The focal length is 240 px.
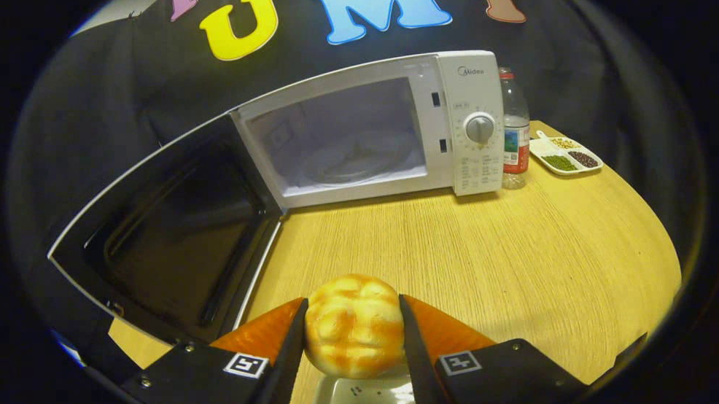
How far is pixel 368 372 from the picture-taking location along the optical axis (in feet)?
0.296

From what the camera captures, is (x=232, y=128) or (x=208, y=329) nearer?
(x=208, y=329)

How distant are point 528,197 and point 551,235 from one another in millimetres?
90

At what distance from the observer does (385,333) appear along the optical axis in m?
0.103

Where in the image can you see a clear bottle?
[515,133]

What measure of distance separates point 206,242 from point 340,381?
0.747 ft

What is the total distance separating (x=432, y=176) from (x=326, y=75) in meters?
0.220

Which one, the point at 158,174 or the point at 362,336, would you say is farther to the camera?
the point at 158,174

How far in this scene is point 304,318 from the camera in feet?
0.380

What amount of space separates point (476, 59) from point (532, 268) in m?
0.278

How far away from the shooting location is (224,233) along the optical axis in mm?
274

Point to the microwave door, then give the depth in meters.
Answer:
(173, 241), 0.188 meters

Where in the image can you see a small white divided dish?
(566, 154)

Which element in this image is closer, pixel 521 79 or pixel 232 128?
pixel 232 128

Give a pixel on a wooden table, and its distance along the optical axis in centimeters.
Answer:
(537, 256), 22.1 centimeters

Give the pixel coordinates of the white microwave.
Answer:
(391,128)

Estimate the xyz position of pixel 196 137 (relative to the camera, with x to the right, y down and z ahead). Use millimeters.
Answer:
(-197, -92, 232)

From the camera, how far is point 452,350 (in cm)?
7.4

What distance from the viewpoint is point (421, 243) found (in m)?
0.298

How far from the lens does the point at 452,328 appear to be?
0.303 ft

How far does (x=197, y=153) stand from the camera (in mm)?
236

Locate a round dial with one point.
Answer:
(479, 127)

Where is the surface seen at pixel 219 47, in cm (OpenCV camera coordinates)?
(-44.5, -57.7, 50.2)
